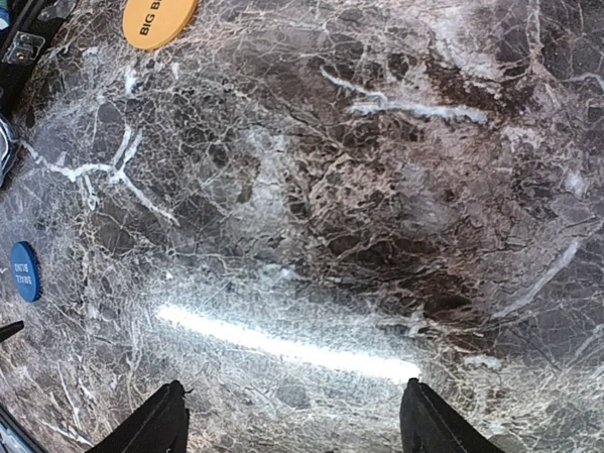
Question: Depth of the spot at pixel (309, 165) from the viewer (cm)? A rough figure will do.
Answer: 13 centimetres

Question: Who is nearer to the camera, the spot at pixel (565, 136) or the spot at pixel (296, 420)?
Answer: the spot at pixel (565, 136)

Question: What's the distance to the spot at pixel (298, 413) from the camera position (cm)? A rough figure will do.
Answer: 14 centimetres

Question: Camera-to-spot at pixel (152, 347) range (cm)? A rough figure will do.
Answer: 17 centimetres

Question: the depth at the spot at pixel (552, 143) (cm)? A rough figure will do.
Answer: 9 centimetres

